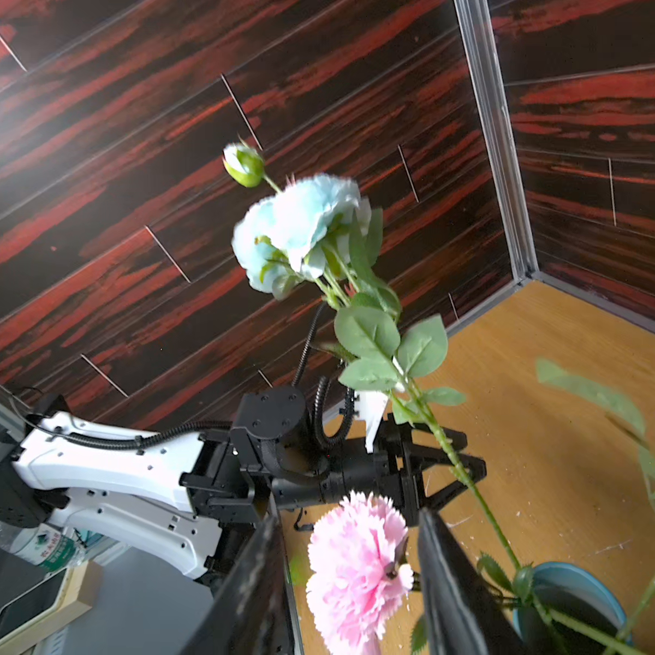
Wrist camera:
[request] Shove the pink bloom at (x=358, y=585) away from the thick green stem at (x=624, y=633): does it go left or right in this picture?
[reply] Left.
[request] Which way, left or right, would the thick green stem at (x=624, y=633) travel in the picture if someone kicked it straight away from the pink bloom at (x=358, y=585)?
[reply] Right.
